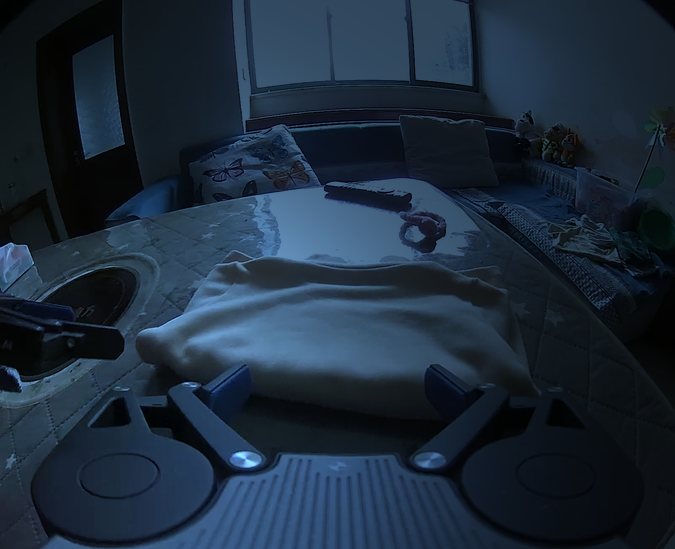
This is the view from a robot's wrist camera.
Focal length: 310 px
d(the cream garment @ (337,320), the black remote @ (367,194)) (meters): 0.34
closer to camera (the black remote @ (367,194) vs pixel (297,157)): black remote @ (367,194)
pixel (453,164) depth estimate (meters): 1.67
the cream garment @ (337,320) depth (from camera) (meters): 0.22
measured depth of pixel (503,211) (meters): 1.32
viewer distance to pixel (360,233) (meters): 0.40
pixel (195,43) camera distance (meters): 1.31
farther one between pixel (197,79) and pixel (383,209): pixel (197,79)
